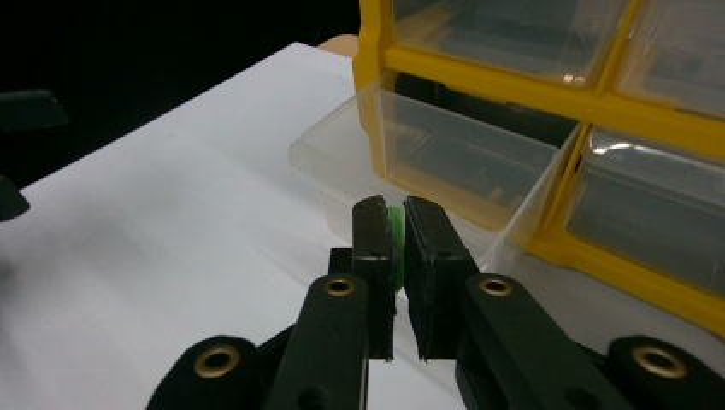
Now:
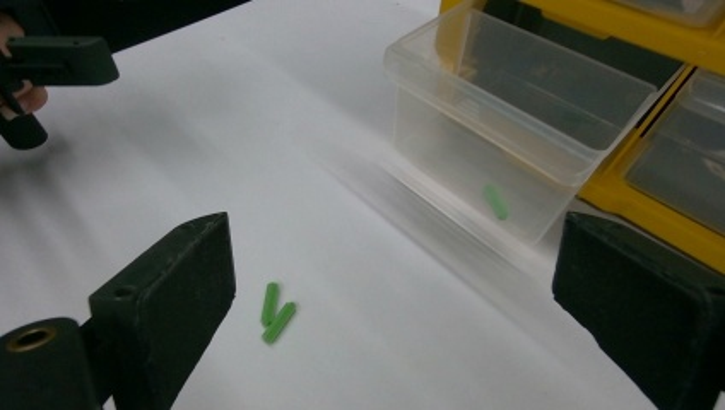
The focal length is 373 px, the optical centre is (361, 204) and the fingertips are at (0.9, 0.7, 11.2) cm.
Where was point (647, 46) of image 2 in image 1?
[541, 109]
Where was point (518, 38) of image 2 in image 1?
[426, 112]
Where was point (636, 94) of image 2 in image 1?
[542, 154]
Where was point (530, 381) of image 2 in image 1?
out of view
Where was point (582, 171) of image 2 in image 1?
[483, 256]
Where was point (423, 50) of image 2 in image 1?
[331, 140]
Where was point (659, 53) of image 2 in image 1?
[555, 114]
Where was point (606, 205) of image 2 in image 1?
[554, 259]
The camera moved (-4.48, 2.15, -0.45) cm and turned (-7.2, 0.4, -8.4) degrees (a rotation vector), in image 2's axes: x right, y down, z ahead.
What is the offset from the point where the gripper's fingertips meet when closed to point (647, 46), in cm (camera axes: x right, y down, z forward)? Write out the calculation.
Match in image 1: (541, 109)
Lens distortion: small
With the camera's turn undone = (541, 109) rotated by (7.2, -0.4, 8.4) degrees = (560, 86)
Disparity in x = 560 - 647 = -87 px
Pixels from centre = 560 - 361 = 199 px
Depth = (focal length * move right - pixels from centre * move ahead) / disparity = (373 * (-4.48) - 199 * (-0.45)) / (-87) = (-1671.04 - (-89.55)) / (-87) = -1581.49 / (-87) = 18.2 cm
Right of the camera ~ 14.1 cm
Down from the camera ~ -7.8 cm
From the fingertips = (right, down, depth) - fingertips = (14.1, -7.8, 18.2) - (0.9, 0.7, 11.2) = (13.2, -8.5, 7.0) cm
Would closing now pinch that exact spot? no
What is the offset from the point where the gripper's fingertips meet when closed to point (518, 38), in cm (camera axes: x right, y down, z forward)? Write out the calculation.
Match in image 1: (426, 112)
Lens distortion: small
With the camera's turn undone = (426, 112) rotated by (7.2, -0.4, 8.4) degrees = (442, 72)
Disparity in x = 442 - 518 = -76 px
Pixels from centre = 442 - 361 = 81 px
Depth = (focal length * move right - pixels from centre * move ahead) / disparity = (373 * (-4.48) - 81 * (-0.45)) / (-76) = (-1671.04 - (-36.45)) / (-76) = -1634.59 / (-76) = 21.5 cm
Right of the camera = (x - centre x) * depth / focal length = (518 - 361) * 21.5 / 373 = 9.0 cm
Down from the camera = (y - centre y) * depth / focal length = (38 - 204) * 21.5 / 373 = -9.6 cm
From the fingertips = (right, down, depth) - fingertips = (9.0, -9.6, 21.5) - (0.9, 0.7, 11.2) = (8.1, -10.3, 10.3) cm
Would closing now pinch that exact spot? no
